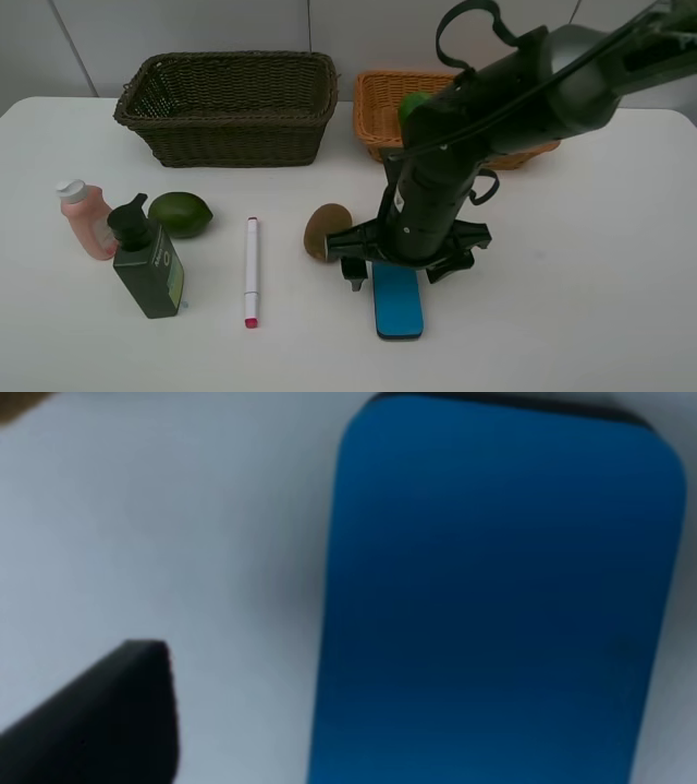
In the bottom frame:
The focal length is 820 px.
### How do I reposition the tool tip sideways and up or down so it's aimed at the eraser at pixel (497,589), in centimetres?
0.9 centimetres right, 0.2 centimetres up

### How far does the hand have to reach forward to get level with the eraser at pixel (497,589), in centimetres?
approximately 2.1 centimetres

